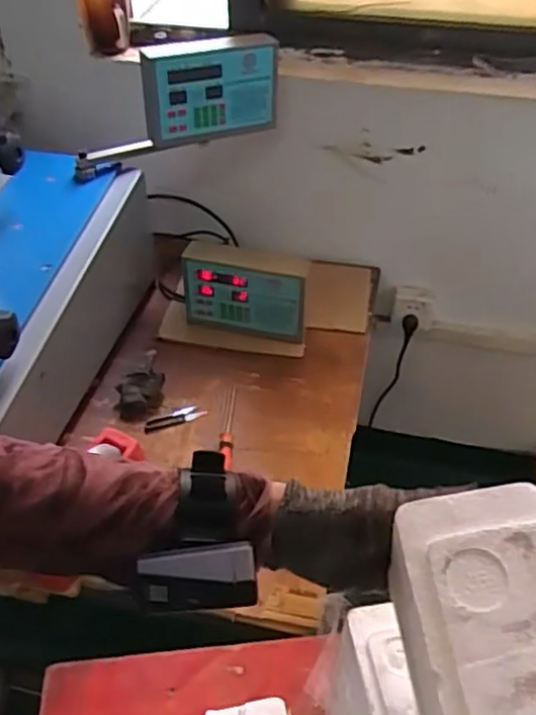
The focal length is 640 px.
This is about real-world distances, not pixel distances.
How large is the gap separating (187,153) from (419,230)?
0.479 meters

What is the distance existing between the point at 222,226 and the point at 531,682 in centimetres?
111.0

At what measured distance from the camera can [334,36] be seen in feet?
3.688

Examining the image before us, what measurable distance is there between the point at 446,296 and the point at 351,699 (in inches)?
37.69

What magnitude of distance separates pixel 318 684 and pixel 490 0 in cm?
108.2

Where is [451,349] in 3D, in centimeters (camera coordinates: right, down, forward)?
(41.1, -1.8, 143.9)

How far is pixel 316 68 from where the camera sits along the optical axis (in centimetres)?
112.3

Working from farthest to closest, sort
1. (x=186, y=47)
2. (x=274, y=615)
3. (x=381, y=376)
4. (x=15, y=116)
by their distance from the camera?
(x=381, y=376) → (x=15, y=116) → (x=186, y=47) → (x=274, y=615)

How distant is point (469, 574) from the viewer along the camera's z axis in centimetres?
32.6

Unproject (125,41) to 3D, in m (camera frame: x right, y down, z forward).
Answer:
(-0.255, -0.567, 1.136)

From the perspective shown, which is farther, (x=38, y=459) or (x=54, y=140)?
(x=54, y=140)

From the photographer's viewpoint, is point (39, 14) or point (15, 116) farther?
point (15, 116)

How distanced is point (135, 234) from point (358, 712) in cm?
97.2

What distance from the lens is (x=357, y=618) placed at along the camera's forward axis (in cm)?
53.7

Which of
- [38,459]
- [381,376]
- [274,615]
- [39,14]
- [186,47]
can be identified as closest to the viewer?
[38,459]

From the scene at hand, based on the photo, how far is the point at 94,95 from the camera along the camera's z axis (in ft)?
3.917

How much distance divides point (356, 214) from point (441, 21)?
36.6cm

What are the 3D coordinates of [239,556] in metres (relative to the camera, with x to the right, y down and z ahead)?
(-0.017, 0.115, 0.372)

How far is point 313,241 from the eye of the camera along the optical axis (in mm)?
1338

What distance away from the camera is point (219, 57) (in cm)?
101.6

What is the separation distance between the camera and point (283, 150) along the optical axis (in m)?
1.191

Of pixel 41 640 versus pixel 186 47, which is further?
pixel 41 640

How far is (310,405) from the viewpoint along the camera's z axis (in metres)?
1.080
